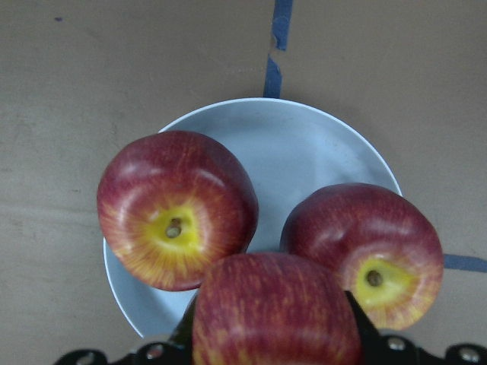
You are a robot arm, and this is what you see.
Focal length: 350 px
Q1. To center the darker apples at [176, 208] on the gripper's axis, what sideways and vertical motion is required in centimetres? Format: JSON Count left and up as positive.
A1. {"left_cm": 4.1, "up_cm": 4.7}

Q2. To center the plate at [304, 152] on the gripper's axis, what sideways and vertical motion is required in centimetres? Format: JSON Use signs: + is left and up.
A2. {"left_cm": -2.3, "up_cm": 7.1}

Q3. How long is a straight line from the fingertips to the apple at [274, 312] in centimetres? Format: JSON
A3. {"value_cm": 5.3}

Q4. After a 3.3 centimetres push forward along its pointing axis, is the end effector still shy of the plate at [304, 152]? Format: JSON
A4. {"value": true}

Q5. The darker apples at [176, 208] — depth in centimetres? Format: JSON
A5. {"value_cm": 15.3}

